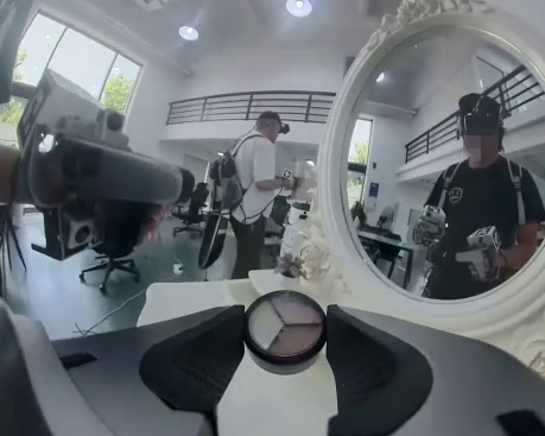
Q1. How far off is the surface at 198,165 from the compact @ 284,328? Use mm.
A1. 6423 millimetres

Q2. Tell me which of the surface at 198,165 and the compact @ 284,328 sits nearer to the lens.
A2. the compact @ 284,328

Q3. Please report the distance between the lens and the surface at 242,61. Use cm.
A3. 400.8 centimetres

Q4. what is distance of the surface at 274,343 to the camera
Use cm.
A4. 8.5 centimetres

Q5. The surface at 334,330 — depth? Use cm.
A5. 8.3 centimetres

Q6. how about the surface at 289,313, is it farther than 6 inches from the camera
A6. no

